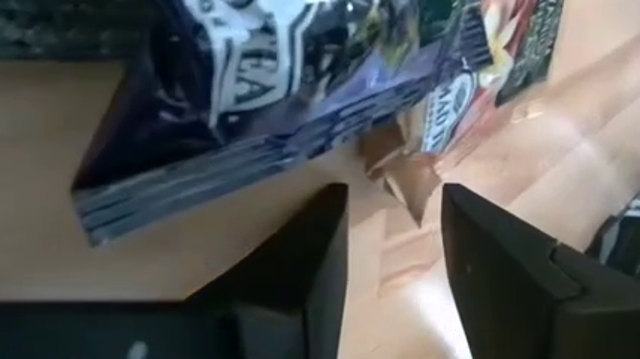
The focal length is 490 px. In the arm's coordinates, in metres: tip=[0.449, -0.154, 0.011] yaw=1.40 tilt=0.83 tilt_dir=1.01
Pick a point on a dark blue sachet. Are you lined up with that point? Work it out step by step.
Dark blue sachet: pixel (245, 17)
Going straight down, the gripper lands at: (396, 208)
Error right in the image ~ -0.039 m
Error up in the image ~ 0.061 m
Image right, in the arm's axes = (cos(yaw), sin(yaw)) = (cos(1.40), sin(1.40)) = (0.170, 0.985)
Image up, in the arm's axes = (-sin(yaw), cos(yaw)) = (-0.985, 0.170)
Move = error right * image right + error up * image up = -0.039 * (0.170, 0.985) + 0.061 * (-0.985, 0.170) = (-0.067, -0.028) m
New position = tip + move = (0.449, -0.154) + (-0.067, -0.028) = (0.382, -0.182) m
Length of the move = sqrt((-0.067)**2 + (-0.028)**2) = 0.073 m
Lined up (within 0.02 m)? 0.073 >= 0.02, so no
